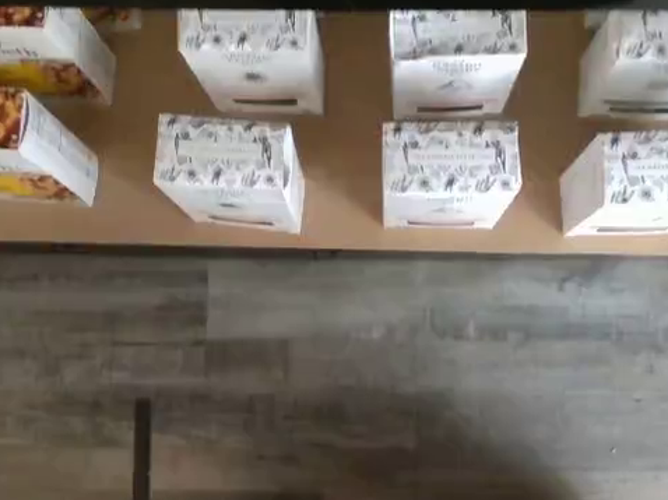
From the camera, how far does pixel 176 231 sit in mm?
941

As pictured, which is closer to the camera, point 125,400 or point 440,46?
point 440,46

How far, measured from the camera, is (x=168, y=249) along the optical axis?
1.010 m

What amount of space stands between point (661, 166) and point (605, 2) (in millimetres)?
432

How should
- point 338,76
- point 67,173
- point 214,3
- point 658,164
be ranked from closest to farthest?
1. point 214,3
2. point 658,164
3. point 67,173
4. point 338,76

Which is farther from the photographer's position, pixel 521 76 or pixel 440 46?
pixel 521 76

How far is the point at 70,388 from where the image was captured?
986mm

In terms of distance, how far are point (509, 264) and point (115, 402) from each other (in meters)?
0.487

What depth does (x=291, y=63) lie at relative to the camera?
0.823 m

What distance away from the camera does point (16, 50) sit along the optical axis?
32.85 inches

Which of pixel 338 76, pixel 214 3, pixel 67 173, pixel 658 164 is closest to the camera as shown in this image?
pixel 214 3

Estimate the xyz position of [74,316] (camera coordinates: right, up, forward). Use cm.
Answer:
(-30.8, -7.9, 100.1)

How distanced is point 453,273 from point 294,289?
7.42 inches

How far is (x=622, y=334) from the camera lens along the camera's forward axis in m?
0.962

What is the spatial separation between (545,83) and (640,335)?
305 millimetres

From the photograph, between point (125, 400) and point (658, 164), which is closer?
point (658, 164)

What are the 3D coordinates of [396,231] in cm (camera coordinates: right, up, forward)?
(6.9, 2.1, 92.6)

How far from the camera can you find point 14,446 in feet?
3.211

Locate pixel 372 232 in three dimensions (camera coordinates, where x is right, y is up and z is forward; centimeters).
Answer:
(4.3, 1.9, 93.3)

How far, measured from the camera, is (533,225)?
919mm

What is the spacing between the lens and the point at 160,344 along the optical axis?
38.94 inches

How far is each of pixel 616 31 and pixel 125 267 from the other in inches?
23.62

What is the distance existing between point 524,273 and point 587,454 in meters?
0.214
